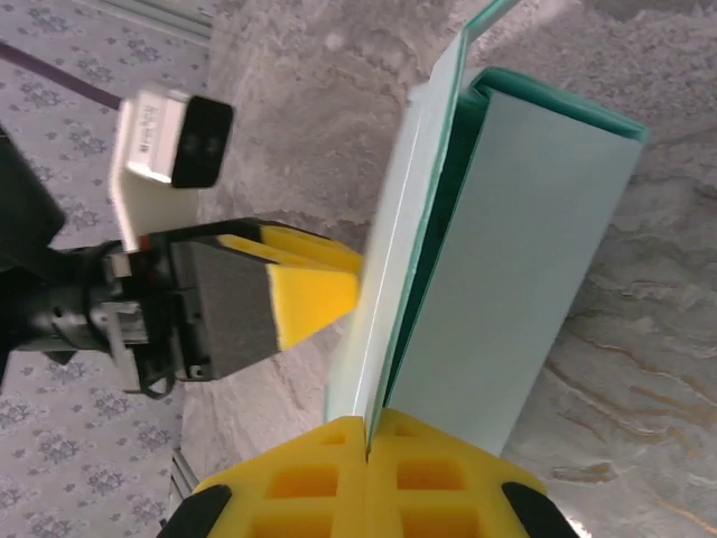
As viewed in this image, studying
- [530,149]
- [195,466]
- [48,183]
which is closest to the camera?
[530,149]

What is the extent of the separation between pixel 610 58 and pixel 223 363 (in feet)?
0.612

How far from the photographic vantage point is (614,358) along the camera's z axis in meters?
0.144

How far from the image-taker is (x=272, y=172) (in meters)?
0.427

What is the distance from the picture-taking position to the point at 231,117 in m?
0.213

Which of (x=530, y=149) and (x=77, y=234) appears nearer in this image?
(x=530, y=149)

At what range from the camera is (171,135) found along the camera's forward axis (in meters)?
0.186

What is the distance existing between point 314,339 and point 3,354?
0.599 ft

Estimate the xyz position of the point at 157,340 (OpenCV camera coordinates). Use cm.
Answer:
(-8.6, 3.0, 18.5)

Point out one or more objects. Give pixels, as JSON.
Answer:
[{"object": "box", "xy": [527, 247]}]

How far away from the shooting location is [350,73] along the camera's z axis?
310 millimetres

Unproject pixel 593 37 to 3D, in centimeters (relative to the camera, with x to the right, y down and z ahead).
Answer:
(8.5, -8.5, 15.8)

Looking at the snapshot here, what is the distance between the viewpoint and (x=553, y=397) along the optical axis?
0.528 ft

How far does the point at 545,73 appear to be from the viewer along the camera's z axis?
6.88 inches

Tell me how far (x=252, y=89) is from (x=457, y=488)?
51.7 centimetres

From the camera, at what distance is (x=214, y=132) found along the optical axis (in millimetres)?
206

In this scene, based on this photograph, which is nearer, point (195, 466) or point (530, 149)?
point (530, 149)

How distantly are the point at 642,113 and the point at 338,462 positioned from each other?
0.477 ft
